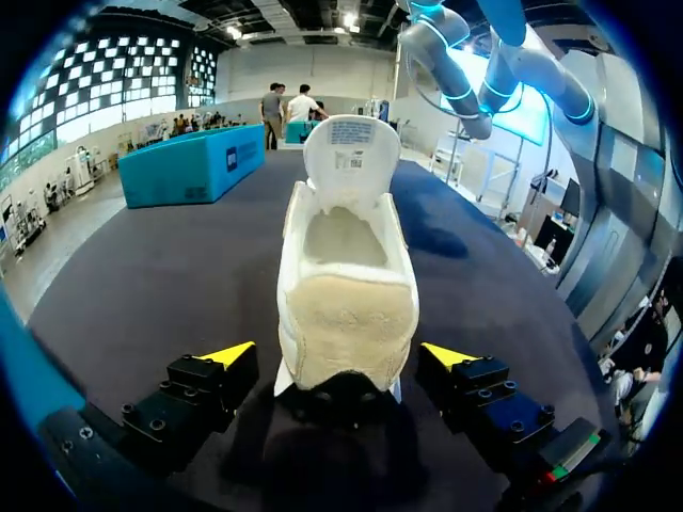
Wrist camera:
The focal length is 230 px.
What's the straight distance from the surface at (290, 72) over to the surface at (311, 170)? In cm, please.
747.3 centimeters
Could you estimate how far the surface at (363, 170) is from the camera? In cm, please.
17.4 centimeters
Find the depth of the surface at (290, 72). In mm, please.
4878 millimeters
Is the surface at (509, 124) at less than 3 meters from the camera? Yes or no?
yes
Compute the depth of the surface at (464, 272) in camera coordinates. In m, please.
0.282 meters
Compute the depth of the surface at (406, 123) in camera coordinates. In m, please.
4.887 meters
